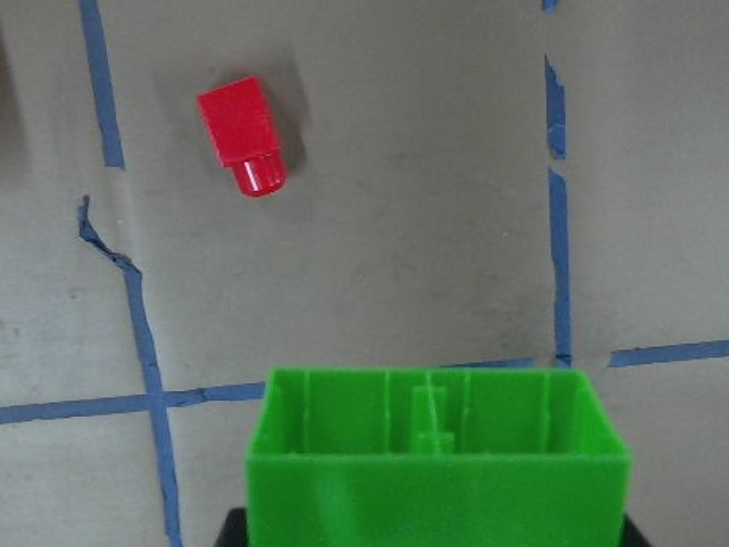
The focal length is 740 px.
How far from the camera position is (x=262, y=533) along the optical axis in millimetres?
123

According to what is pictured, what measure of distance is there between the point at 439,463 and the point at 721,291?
0.36 metres

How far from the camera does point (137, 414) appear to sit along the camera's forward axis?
1.404 ft

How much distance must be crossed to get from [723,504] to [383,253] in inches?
10.53

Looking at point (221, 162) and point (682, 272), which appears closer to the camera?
point (221, 162)

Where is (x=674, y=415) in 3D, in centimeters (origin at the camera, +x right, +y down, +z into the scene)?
(18.5, 8.5, 44.1)

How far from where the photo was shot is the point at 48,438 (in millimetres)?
429

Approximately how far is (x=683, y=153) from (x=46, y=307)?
14.21 inches

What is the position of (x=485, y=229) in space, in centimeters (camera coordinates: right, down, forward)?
(6.7, -2.4, 41.0)

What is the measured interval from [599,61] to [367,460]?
12.96 inches

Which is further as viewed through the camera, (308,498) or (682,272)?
(682,272)

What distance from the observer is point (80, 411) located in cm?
42.6

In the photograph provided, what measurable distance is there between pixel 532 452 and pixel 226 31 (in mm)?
302

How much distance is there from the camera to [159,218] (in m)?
0.40

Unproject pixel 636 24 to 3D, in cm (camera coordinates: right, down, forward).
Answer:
(14.2, -13.0, 38.6)

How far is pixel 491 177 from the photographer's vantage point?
40.2cm

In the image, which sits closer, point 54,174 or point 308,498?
point 308,498

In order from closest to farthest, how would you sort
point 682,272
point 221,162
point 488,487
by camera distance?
point 488,487
point 221,162
point 682,272

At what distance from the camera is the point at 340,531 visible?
4.81 inches

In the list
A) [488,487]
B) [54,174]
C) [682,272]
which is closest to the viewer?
[488,487]

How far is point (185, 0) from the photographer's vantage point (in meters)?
0.37

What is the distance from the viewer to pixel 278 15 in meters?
0.38
